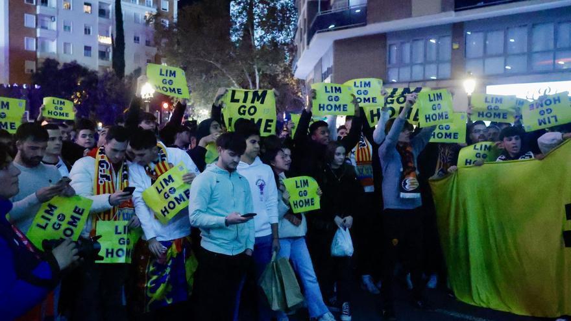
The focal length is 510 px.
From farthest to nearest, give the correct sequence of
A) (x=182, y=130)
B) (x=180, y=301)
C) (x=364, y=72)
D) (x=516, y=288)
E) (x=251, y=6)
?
(x=251, y=6), (x=364, y=72), (x=182, y=130), (x=516, y=288), (x=180, y=301)

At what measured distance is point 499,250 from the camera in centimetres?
637

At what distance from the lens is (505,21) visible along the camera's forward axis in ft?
72.9

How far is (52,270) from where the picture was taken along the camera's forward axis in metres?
2.57

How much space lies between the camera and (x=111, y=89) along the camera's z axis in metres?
51.8

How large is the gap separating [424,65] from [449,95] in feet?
60.3

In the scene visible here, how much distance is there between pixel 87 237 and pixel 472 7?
70.6ft

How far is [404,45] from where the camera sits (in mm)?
25453

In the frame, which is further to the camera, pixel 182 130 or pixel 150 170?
pixel 182 130

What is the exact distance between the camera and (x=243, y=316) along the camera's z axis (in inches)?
255

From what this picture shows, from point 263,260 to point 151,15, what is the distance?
4045 cm

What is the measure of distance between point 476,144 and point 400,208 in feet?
6.24

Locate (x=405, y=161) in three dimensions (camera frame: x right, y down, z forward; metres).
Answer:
(1.52, 0.02, 6.46)

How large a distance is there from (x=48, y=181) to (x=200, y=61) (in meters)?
33.2

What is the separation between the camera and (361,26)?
2553 cm

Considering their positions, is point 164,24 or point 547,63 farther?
point 164,24

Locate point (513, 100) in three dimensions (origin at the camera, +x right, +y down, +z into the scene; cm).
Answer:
(407, -106, 905)

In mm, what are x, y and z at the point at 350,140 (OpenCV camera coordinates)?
(891, -278, 7012)

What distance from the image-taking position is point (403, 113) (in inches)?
242

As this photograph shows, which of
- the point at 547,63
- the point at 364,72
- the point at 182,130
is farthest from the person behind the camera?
the point at 364,72

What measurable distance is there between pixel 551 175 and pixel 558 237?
2.35 feet

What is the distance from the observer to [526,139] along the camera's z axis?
294 inches

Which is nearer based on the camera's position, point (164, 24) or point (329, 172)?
point (329, 172)
